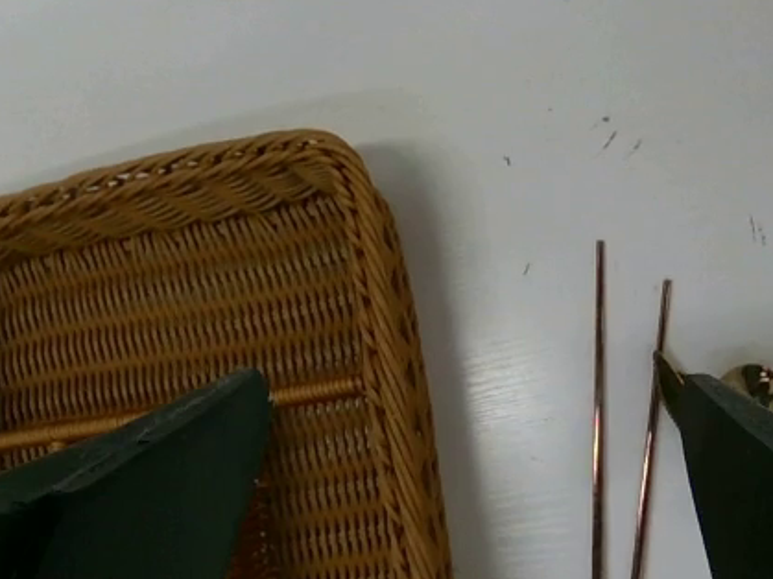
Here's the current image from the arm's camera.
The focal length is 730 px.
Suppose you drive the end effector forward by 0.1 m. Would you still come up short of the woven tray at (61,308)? Yes
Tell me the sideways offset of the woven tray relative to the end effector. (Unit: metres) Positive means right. -0.256
